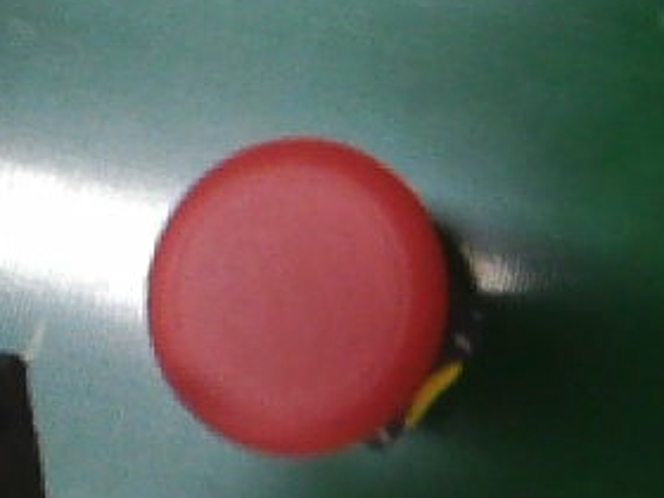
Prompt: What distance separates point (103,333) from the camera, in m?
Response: 0.223 metres

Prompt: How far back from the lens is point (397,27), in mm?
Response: 219 millimetres

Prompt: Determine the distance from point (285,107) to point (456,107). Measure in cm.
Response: 3.2 centimetres

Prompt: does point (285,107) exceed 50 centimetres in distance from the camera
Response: no

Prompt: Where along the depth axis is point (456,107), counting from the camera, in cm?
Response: 21.7 centimetres

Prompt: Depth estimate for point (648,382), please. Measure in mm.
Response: 209 millimetres

